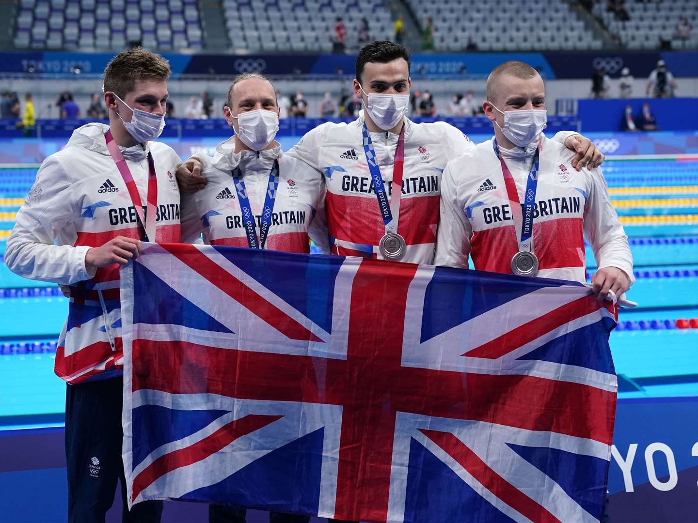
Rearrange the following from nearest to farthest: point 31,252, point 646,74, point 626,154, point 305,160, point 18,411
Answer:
point 31,252 < point 305,160 < point 18,411 < point 626,154 < point 646,74

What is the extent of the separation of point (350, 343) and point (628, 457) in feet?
4.91

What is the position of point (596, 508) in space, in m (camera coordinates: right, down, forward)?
(0.86, 0.86, 2.42)

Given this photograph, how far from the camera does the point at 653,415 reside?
11.0ft

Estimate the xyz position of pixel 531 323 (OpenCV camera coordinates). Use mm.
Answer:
(662, 224, 2528)

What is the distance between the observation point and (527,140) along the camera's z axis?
8.67 feet

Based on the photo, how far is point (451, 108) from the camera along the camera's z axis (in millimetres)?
21525

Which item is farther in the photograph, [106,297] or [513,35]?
[513,35]

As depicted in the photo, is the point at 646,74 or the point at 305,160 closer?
the point at 305,160

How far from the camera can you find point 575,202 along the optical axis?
260 cm

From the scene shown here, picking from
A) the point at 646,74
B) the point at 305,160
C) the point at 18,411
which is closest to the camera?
the point at 305,160

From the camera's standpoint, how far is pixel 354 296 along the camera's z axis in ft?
8.46

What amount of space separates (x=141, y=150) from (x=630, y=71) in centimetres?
2403

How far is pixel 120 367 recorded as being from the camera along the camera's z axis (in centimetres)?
249

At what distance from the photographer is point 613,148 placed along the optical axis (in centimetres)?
1605

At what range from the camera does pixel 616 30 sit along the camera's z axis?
25.2 metres

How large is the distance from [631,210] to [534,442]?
8.78 meters

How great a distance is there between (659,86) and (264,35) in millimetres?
13096

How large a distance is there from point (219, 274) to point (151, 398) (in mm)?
520

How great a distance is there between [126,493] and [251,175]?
4.32 feet

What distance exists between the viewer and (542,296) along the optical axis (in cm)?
252

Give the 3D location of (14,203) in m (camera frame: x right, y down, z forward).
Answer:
(-5.06, -0.88, 10.58)

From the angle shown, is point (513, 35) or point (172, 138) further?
point (513, 35)
